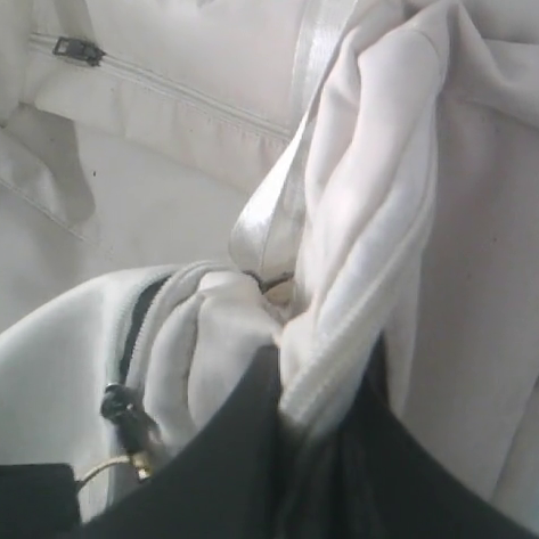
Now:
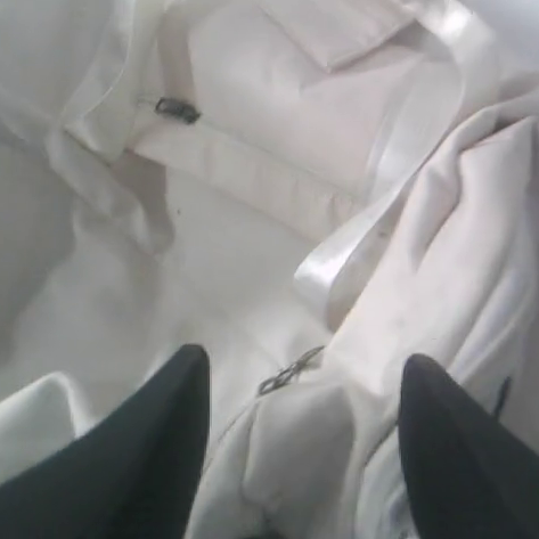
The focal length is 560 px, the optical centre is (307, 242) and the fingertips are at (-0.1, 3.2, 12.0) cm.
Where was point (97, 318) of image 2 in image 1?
[9, 306]
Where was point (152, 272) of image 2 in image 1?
[69, 247]
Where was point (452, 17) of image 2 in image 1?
out of view
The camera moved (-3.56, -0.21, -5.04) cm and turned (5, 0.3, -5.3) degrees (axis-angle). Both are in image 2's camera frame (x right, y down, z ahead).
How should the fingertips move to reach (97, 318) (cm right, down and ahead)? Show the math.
Same point in image 1: (9, 306)
Lens distortion: small
Corrected for the turn = (9, 306) rotated by (-5, -0.3, 5.3) degrees = (-5, 328)
Shift in x = -5 - 97 = -102 px
Pixels from centre = -5 - 307 = -312 px
Depth = (focal length · move right - pixels from centre · move ahead) / shift = (560 · (-3.56) - (-312) · (-5.04)) / (-102) = (-1993.6 - 1572.48) / (-102) = -3566.08 / (-102) = 35.0 cm
Right of the camera = (x - centre x) · depth / focal length = (97 - 307) · 35.0 / 560 = -13.1 cm
Down from the camera = (y - centre y) · depth / focal length = (318 - 242) · 35.0 / 560 = 4.8 cm
From the fingertips = (right, down, depth) - fingertips = (-13.1, 4.8, 35.0) - (-0.1, 3.2, 12.0) = (-13.0, 1.6, 23.0) cm
Between the fingers? no
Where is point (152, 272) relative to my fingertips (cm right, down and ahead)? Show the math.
Same point in image 1: (69, 247)
Lens distortion: small
Corrected for the turn = (69, 247) rotated by (-5, -0.3, 5.3) degrees = (63, 274)
Shift in x = 63 - 152 = -89 px
Pixels from centre = 63 - 307 = -244 px
Depth = (focal length · move right - pixels from centre · move ahead) / shift = (560 · (-3.56) - (-244) · (-5.04)) / (-89) = (-1993.6 - 1229.76) / (-89) = -3223.36 / (-89) = 36.2 cm
Right of the camera = (x - centre x) · depth / focal length = (152 - 307) · 36.2 / 560 = -10.0 cm
Down from the camera = (y - centre y) · depth / focal length = (272 - 242) · 36.2 / 560 = 1.9 cm
From the fingertips = (right, down, depth) - fingertips = (-10.0, 1.9, 36.2) - (-0.1, 3.2, 12.0) = (-9.9, -1.3, 24.2) cm
Between the fingers? no
